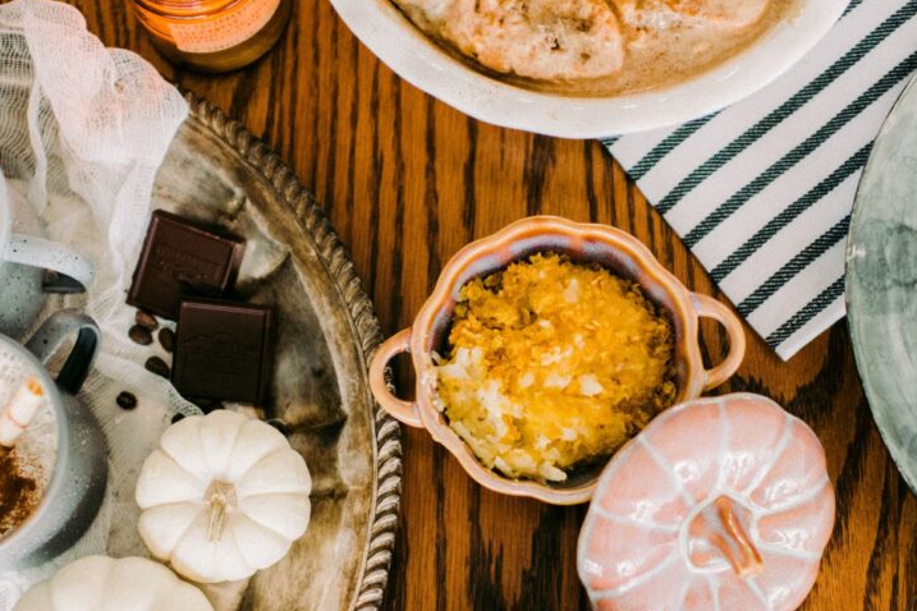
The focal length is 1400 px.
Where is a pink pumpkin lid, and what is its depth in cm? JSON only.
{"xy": [709, 528], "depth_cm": 55.2}
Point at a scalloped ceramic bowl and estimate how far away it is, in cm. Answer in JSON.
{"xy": [582, 251], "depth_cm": 58.7}
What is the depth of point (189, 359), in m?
0.590
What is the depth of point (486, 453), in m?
0.582
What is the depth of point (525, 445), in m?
0.581
